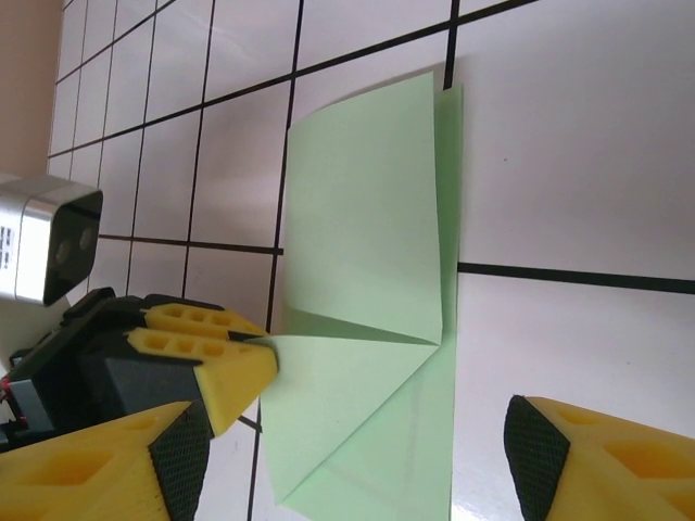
Query: What depth does the camera see the spot at (364, 505) at?
Result: Approximately 7.4 inches.
Query: Estimate how far from the lens the paper located at (370, 251) is.
Result: Approximately 7.7 inches.
Query: Less than 20 inches between the lens and the spot at (102, 309)? Reply YES or NO.
Result: YES.
Query: In this image, which is closer: the spot at (197, 148) or the spot at (493, 384)?
Result: The spot at (493, 384).
Query: What depth does the camera see the spot at (101, 106) at?
Result: Approximately 17.7 inches.
Query: Depth estimate for the spot at (281, 248), please.
Result: Approximately 9.4 inches.
Query: Depth estimate for the spot at (358, 86), please.
Result: Approximately 8.2 inches.
